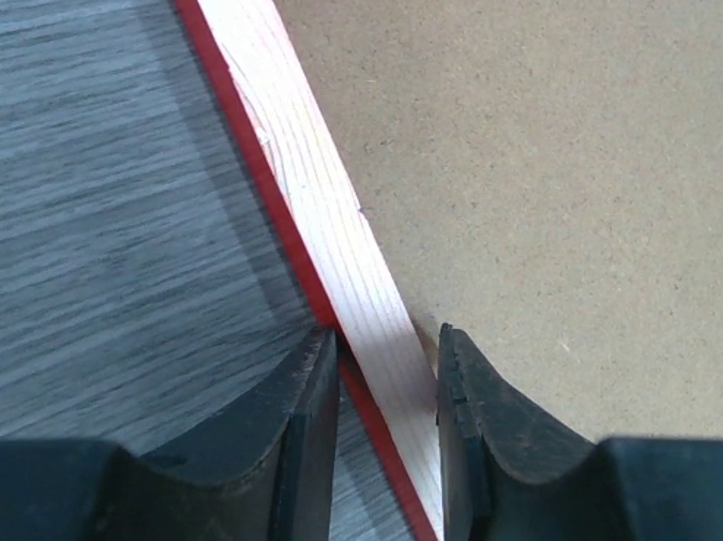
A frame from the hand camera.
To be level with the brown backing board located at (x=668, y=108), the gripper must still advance 0.076 meters.
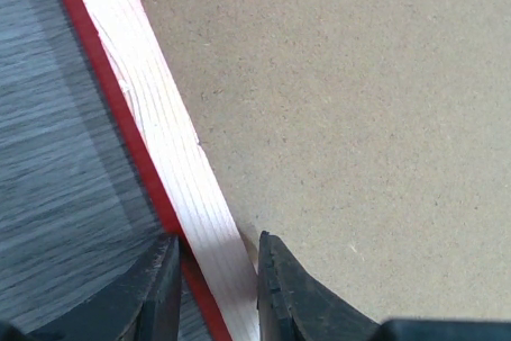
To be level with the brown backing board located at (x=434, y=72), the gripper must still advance 0.072 meters.
